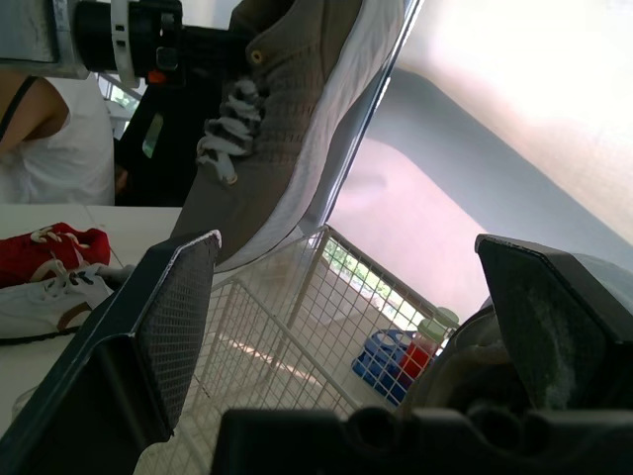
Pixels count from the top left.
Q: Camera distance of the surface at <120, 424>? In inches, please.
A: 2.4 inches.
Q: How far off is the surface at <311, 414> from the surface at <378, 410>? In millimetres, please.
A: 10 millimetres.
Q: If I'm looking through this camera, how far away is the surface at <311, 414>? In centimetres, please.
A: 4.9 centimetres.
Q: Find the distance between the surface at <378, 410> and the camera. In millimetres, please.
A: 52 millimetres.
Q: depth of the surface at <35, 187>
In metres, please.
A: 0.810 metres.
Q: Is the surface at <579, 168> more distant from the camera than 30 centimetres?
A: Yep.
